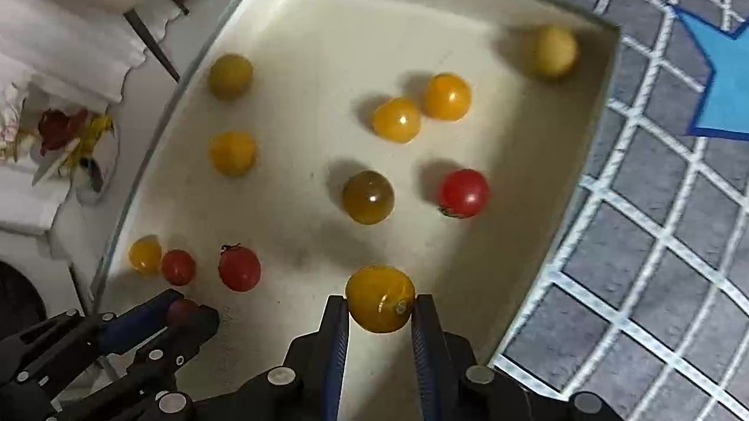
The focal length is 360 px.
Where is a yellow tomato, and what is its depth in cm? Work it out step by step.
Position in the image: (381, 298)
Edge pixels: (346, 299), (414, 299)
Span in pixels = 414 - 346 = 68 px
Physical span: about 2.2 cm
Distance from the camera = focal length * physical span / span in pixels = 360 * 2.2 / 68 = 11.6 cm
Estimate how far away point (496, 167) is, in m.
0.151
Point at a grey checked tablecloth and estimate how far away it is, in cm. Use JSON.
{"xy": [681, 226], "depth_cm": 12.1}
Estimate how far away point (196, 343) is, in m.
0.158
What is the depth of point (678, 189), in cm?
12.4
